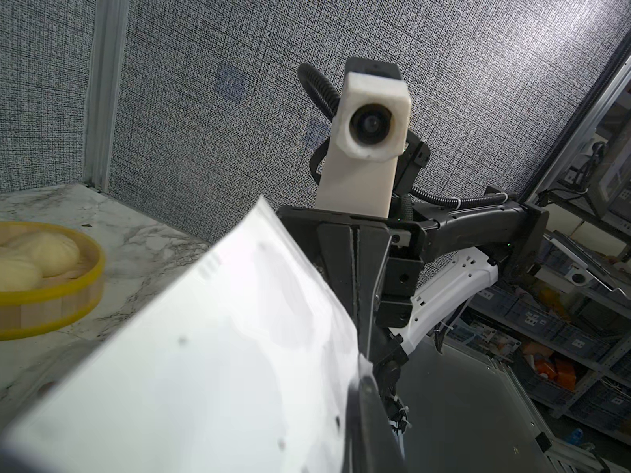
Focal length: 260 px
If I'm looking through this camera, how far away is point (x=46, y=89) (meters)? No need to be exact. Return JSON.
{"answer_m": 0.57}

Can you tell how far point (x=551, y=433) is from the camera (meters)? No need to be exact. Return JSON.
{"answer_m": 0.56}

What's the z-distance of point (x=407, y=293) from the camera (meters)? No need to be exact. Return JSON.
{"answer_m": 0.18}

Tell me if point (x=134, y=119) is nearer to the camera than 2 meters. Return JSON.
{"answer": true}

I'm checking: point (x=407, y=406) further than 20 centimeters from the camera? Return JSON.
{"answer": true}

